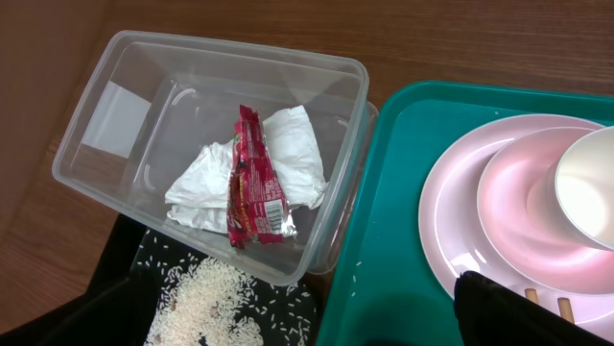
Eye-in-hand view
distance camera to the red wrapper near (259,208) (inches) = 12
the red wrapper left or right of hand = left
